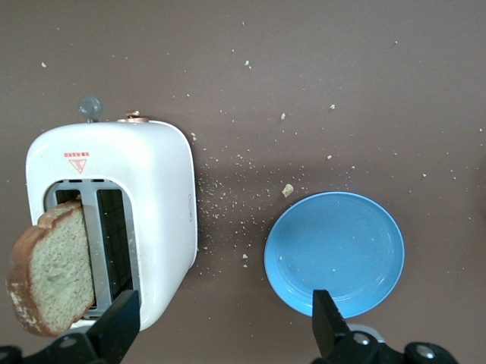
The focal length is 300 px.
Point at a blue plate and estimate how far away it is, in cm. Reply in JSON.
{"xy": [336, 242], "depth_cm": 43.2}
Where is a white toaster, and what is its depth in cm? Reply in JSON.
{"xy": [129, 166], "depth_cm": 26.7}
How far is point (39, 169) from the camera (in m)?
0.272
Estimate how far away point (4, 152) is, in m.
0.440
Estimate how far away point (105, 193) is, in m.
0.291
